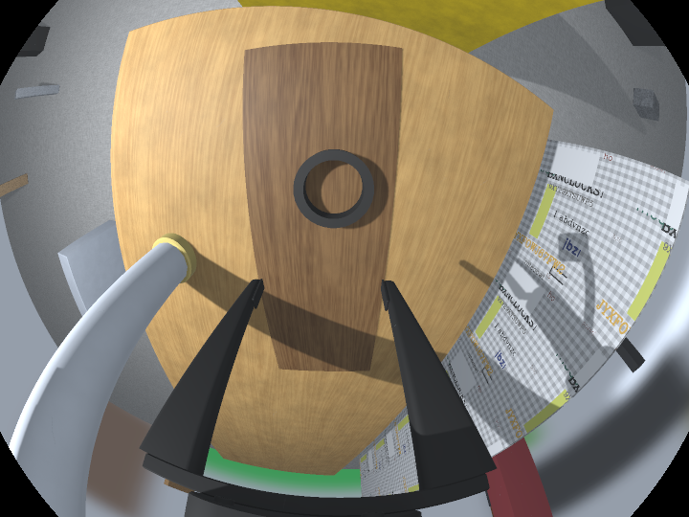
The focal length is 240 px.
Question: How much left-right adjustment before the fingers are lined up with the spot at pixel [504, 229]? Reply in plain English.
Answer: The off-center distance of the spot at pixel [504, 229] from the gripper centerline is 28.9 centimeters to the right.

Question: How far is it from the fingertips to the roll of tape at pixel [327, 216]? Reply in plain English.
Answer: The roll of tape lies roughly 19.7 centimeters from the fingertips.

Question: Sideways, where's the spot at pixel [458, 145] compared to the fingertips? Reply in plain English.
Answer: The left-right offset of the spot at pixel [458, 145] with respect to the end effector is 17.5 centimeters to the right.

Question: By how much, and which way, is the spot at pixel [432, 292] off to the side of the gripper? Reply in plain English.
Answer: The TCP must translate sideways to align with the spot at pixel [432, 292], by 16.9 centimeters to the right.

